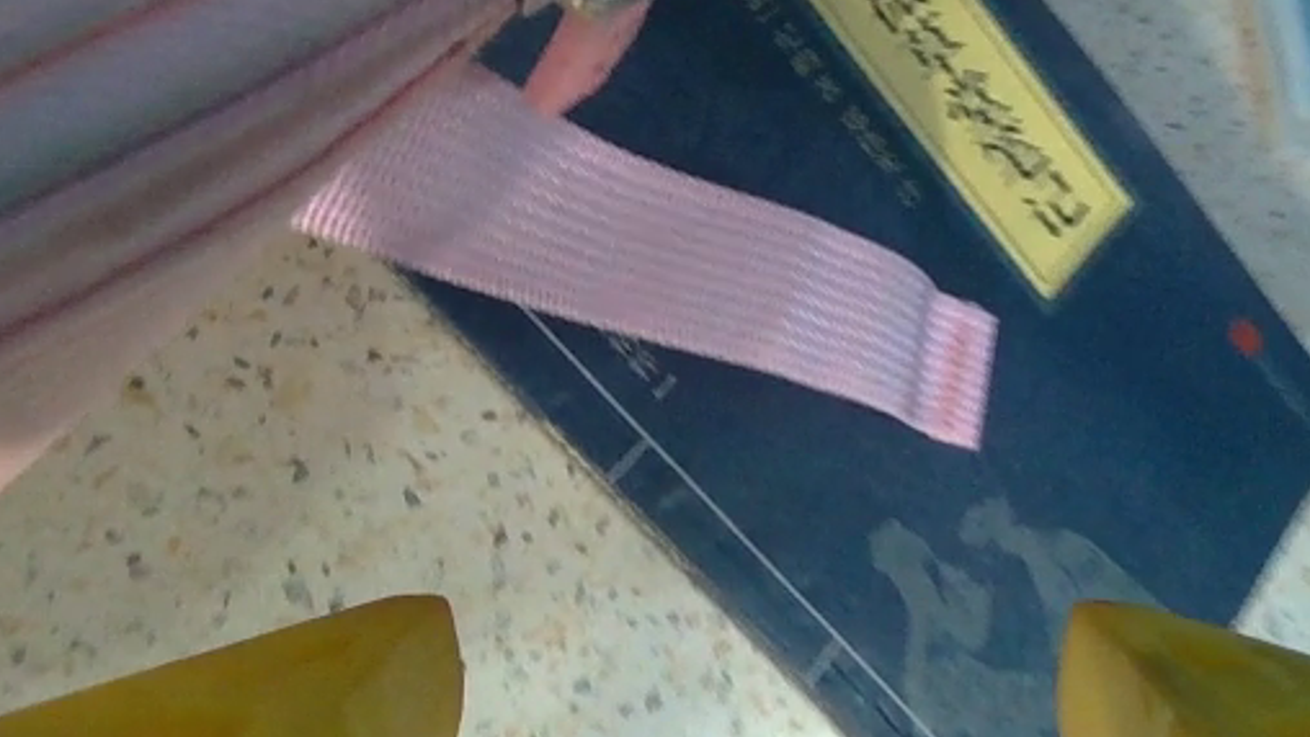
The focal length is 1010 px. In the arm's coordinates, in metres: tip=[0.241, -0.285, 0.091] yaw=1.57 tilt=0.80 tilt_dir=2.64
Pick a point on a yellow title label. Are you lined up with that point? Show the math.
Yellow title label: pixel (945, 68)
Spot straight below the gripper: (544, 586)
Gap right in the picture ≈ 0.070 m
Gap up in the picture ≈ 0.096 m
Picture right, in the arm's axes = (cos(yaw), sin(yaw)) = (cos(1.57), sin(1.57)) = (0.001, 1.000)
Picture up, in the arm's axes = (-sin(yaw), cos(yaw)) = (-1.000, 0.001)
Move = gap right * picture right + gap up * picture up = 0.070 * (0.001, 1.000) + 0.096 * (-1.000, 0.001) = (-0.096, 0.070) m
New position = tip + move = (0.241, -0.285) + (-0.096, 0.070) = (0.145, -0.215) m
Distance to move = sqrt((-0.096)^2 + 0.070^2) = 0.119 m
Lined up (within 0.02 m)? 0.119 >= 0.02, so no
